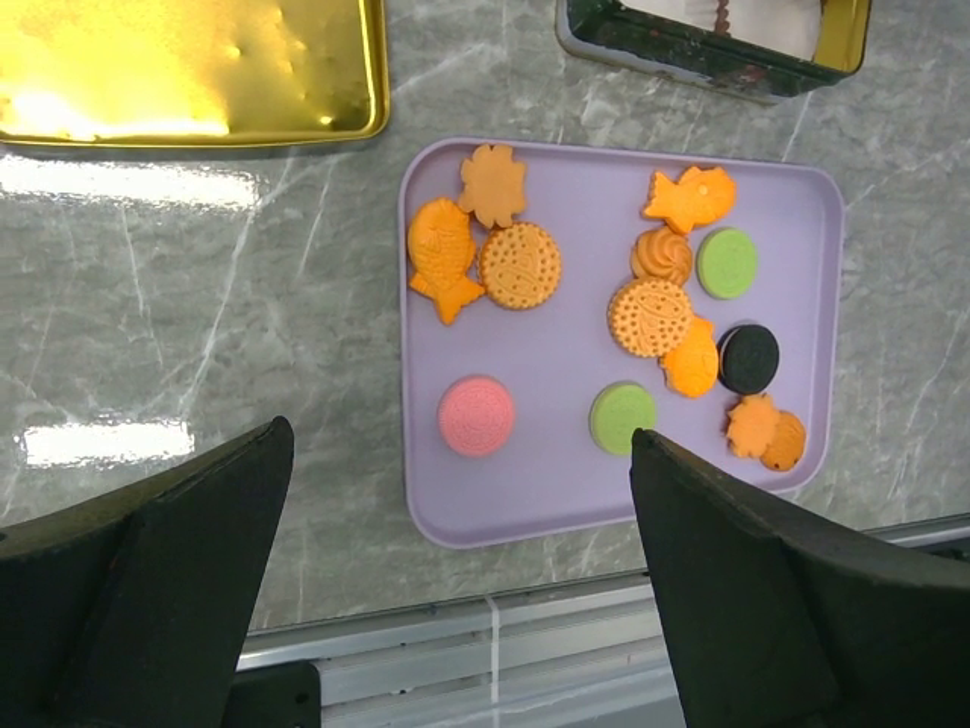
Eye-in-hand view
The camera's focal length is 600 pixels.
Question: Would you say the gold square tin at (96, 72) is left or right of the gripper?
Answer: left

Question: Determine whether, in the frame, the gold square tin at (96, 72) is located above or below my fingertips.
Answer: above

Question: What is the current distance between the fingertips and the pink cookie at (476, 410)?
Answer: 179 mm

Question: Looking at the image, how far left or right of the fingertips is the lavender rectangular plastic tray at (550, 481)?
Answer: right: 46 mm

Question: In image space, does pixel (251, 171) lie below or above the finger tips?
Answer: above

